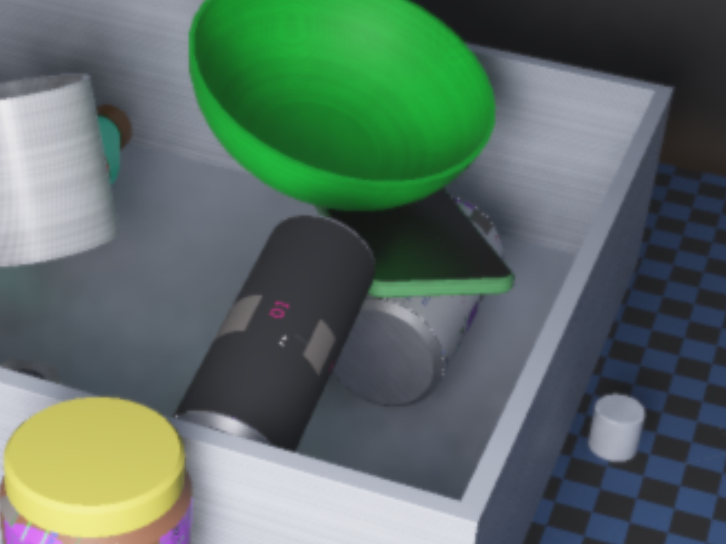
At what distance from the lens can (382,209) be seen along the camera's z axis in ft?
2.74

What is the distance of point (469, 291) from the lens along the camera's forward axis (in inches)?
29.67

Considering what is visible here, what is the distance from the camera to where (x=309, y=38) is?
0.90 meters

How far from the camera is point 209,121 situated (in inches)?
31.43

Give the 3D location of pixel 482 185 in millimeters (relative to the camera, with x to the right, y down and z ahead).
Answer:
(73, -53, 966)

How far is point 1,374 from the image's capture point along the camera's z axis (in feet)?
2.08

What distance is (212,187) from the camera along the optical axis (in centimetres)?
100.2

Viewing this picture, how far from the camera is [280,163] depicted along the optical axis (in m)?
0.77

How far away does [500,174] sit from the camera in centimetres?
95.8

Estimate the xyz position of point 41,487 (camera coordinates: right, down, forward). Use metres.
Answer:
(-0.115, 0.077, 0.557)

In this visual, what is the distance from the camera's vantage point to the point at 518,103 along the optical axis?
3.050ft

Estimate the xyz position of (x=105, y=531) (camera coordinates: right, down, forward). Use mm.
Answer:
(-92, 93, 556)
